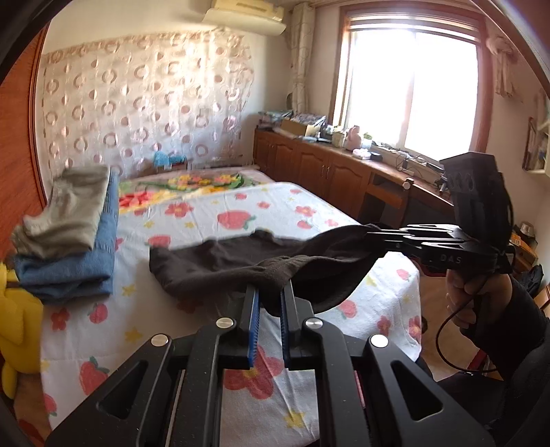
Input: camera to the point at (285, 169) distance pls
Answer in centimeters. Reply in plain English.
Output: Relative to the camera, the point at (285, 169) sits at a depth of 209 centimeters.
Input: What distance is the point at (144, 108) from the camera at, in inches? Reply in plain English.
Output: The point at (144, 108) is at a depth of 59 inches.
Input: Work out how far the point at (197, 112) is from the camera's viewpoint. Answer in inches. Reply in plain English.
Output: In camera coordinates, the point at (197, 112) has a depth of 72 inches.
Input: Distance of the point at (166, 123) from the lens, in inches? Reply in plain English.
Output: Relative to the camera, the point at (166, 123) sits at a depth of 68 inches.
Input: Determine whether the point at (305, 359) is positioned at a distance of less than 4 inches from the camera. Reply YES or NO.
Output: YES
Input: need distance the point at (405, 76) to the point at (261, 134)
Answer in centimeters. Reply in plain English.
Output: The distance from the point at (405, 76) to the point at (261, 134) is 167 centimeters.
